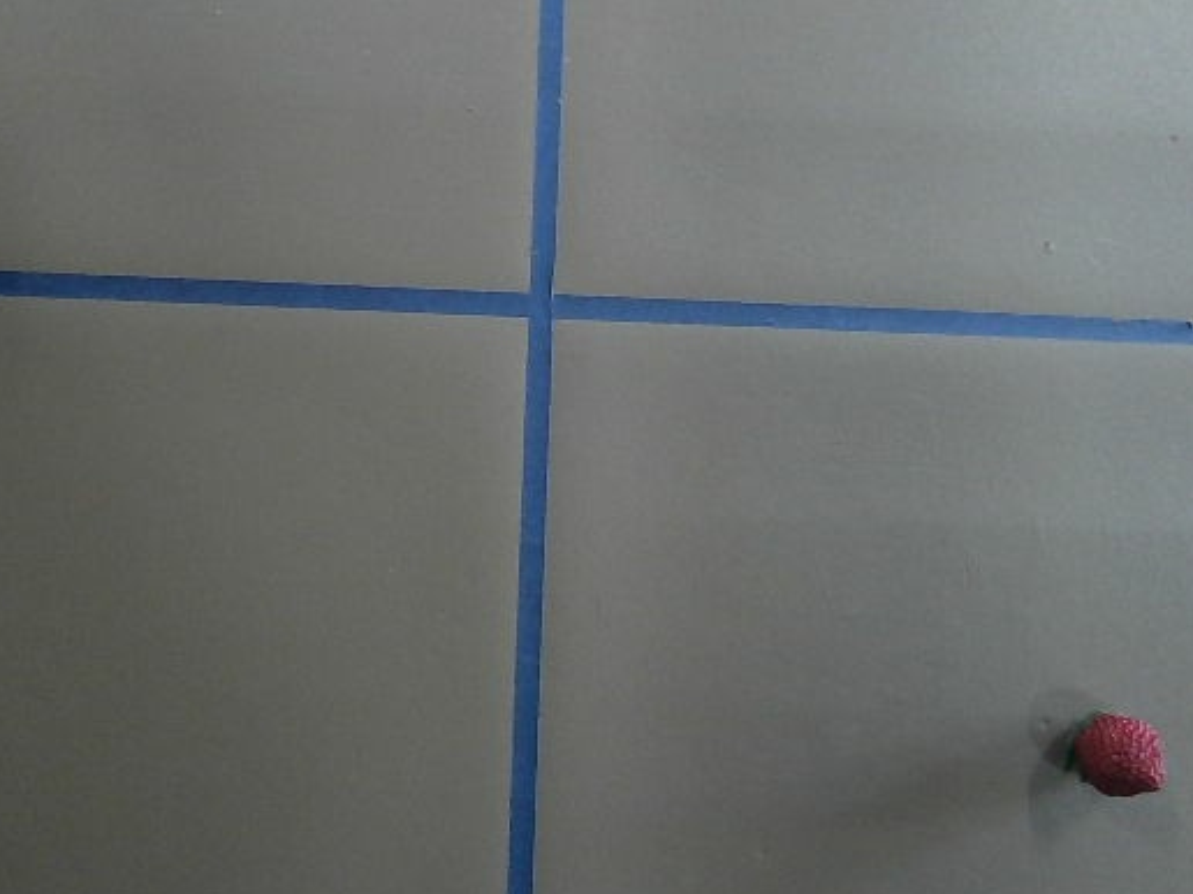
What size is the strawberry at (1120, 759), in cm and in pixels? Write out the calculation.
Physical span ≈ 2.9 cm
Endpoints: (1120, 716), (1120, 795)
Span in the image = 795 − 716 = 79 px
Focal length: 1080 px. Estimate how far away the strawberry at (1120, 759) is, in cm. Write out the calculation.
Depth = focal length × physical span / span in the image = 1080 × 2.9 / 79 = 39.6 cm
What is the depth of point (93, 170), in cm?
42.8
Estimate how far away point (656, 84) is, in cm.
43.9
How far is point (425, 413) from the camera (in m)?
0.43
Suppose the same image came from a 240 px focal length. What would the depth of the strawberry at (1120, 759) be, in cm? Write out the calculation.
Depth = focal length × physical span / span in the image = 240 × 2.9 / 79 = 8.8 cm
